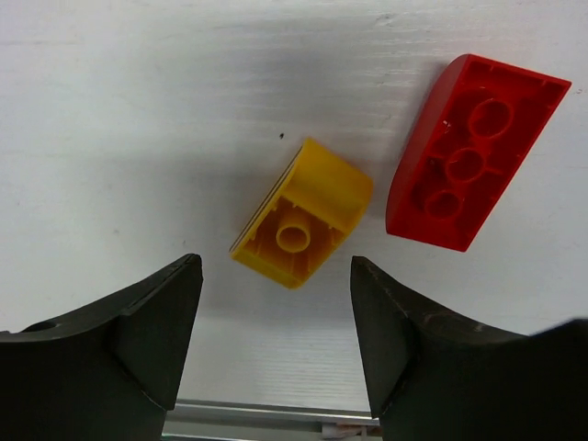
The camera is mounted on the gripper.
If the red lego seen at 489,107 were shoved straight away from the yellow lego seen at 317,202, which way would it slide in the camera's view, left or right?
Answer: right
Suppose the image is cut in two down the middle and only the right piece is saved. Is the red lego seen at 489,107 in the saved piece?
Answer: yes
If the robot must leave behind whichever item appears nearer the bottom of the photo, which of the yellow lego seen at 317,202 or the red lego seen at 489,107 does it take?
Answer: the red lego
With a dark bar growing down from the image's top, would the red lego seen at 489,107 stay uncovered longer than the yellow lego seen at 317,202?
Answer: no
